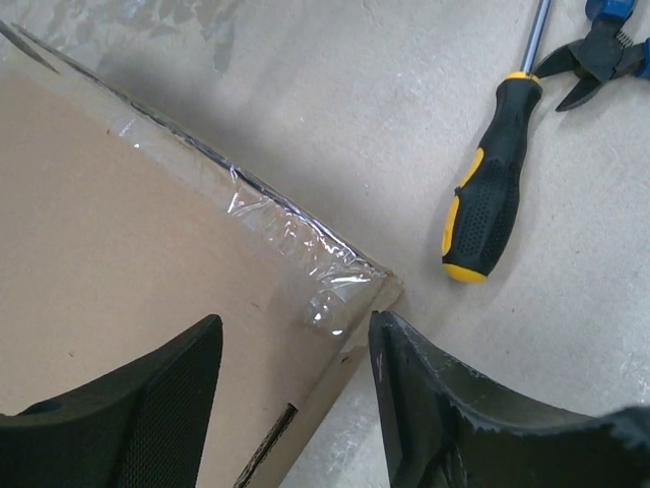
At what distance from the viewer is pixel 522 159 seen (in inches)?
7.85

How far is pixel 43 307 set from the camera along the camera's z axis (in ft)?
0.71

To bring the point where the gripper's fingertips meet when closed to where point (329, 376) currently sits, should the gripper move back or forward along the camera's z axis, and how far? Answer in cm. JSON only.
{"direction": "forward", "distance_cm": 3.1}

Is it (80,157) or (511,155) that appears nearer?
(511,155)

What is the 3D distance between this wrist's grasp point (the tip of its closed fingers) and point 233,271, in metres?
0.05

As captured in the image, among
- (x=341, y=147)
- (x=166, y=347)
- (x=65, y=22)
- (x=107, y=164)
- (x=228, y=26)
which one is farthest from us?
(x=65, y=22)

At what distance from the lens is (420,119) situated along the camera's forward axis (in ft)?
0.77

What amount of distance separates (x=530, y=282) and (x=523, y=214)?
33 mm

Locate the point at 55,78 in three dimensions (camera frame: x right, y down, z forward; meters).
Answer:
(-0.144, -0.088, 0.231)

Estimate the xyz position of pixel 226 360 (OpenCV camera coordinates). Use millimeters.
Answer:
(-41, 49, 182)

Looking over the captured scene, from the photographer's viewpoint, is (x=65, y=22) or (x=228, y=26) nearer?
(x=228, y=26)

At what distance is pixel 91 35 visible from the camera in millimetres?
317

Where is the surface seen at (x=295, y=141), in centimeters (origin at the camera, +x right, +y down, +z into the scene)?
(-1.7, -5.9, 25.4)

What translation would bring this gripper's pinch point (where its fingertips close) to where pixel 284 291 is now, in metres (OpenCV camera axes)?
(-0.009, -0.006, 0.030)

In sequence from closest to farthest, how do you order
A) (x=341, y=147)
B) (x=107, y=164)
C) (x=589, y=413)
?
(x=589, y=413)
(x=107, y=164)
(x=341, y=147)

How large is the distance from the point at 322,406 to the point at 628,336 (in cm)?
14.0

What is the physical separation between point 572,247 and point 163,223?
19.0 cm

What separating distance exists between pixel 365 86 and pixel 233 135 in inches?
3.34

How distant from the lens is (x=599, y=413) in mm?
189

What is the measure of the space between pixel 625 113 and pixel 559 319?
0.10 metres

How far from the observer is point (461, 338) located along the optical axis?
21.1 cm

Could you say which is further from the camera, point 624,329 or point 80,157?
point 80,157

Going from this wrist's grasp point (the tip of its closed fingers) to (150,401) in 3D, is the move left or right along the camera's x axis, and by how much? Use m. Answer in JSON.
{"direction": "left", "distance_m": 0.025}

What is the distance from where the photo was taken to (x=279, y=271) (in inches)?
7.07

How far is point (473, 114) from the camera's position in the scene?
0.23 meters

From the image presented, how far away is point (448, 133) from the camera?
0.23 m

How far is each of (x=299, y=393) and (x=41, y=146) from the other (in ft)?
0.61
